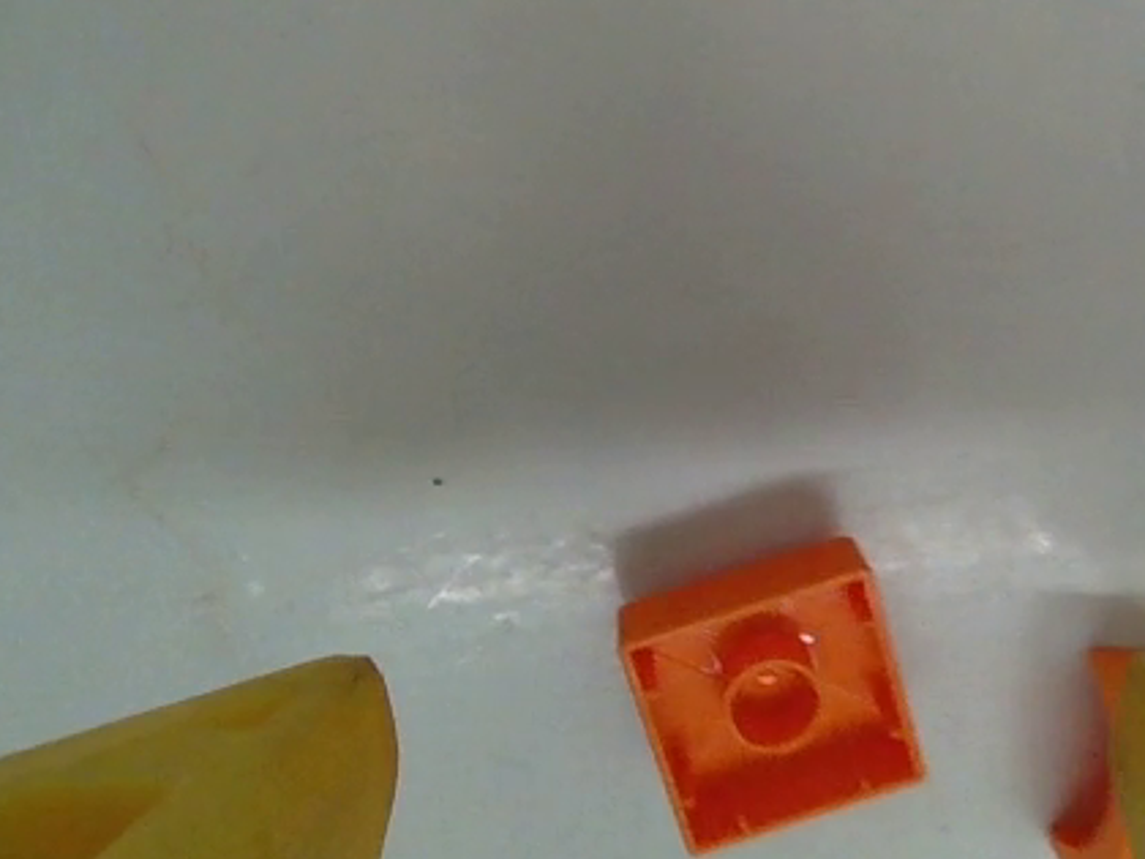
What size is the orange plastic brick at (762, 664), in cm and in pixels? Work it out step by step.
True span ≈ 3.1 cm
Endpoints: (731, 572), (812, 812)
Span in pixels = √((812 − 731)² + (812 − 572)²) = 253 px
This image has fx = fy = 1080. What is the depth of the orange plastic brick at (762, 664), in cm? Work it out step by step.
Distance = focal length × true span / span in pixels = 1080 × 3.1 / 253 = 13.2 cm
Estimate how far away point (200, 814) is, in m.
0.07
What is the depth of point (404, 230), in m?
0.13
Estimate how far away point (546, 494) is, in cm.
13.6
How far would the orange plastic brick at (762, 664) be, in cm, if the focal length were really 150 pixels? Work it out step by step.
Distance = focal length × true span / span in pixels = 150 × 3.1 / 253 = 1.8 cm
